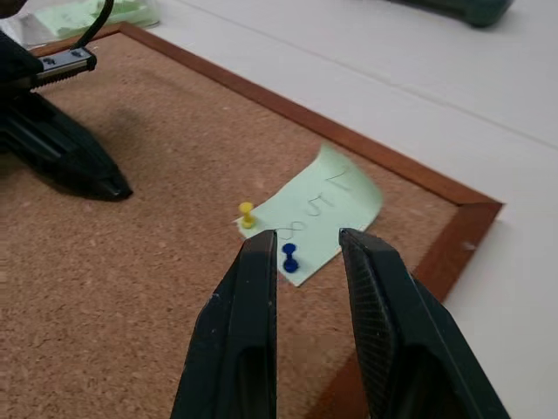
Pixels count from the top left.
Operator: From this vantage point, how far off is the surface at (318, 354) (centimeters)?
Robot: 13.6 cm
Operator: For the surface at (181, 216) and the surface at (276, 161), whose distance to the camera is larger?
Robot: the surface at (276, 161)
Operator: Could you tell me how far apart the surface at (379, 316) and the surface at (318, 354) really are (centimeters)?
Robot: 7.8 cm
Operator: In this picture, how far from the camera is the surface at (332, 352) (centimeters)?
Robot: 13.7 cm
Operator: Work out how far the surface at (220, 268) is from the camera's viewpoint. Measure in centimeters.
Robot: 16.2 cm
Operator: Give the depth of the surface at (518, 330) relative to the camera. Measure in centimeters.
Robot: 15.4 cm
